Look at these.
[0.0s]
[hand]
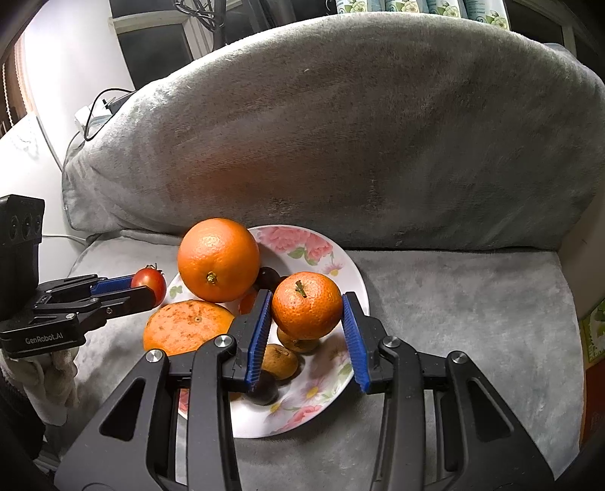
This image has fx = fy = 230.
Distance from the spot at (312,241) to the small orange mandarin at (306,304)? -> approx. 9 cm
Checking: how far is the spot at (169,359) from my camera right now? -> approx. 7 cm
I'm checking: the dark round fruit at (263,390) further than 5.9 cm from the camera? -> yep
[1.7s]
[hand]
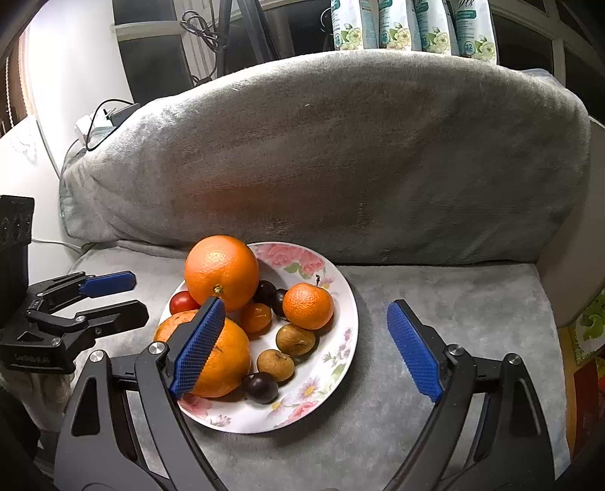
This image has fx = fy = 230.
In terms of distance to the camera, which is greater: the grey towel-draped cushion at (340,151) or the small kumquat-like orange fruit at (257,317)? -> the small kumquat-like orange fruit
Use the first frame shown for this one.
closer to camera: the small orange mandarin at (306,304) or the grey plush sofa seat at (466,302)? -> the small orange mandarin
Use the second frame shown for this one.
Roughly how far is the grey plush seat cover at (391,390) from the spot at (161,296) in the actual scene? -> approx. 27 cm
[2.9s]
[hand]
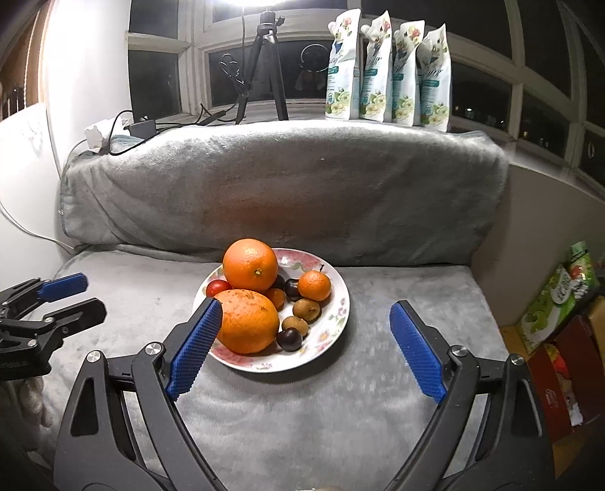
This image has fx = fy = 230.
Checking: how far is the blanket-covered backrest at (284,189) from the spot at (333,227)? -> approx. 8 cm
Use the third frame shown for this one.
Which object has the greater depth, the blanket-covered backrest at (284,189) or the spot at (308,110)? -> the spot at (308,110)
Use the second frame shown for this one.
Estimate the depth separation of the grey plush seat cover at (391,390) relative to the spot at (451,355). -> approx. 7 cm
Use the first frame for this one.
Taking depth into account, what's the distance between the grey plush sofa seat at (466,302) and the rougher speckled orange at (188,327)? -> approx. 20 cm
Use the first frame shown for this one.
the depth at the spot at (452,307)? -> approx. 15 cm
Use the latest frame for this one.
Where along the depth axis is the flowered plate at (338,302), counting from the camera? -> approx. 25 cm
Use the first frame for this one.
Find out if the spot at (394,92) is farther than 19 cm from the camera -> nope
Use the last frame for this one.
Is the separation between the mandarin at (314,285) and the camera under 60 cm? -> yep
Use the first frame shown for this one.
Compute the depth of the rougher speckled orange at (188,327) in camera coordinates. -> approx. 12 cm
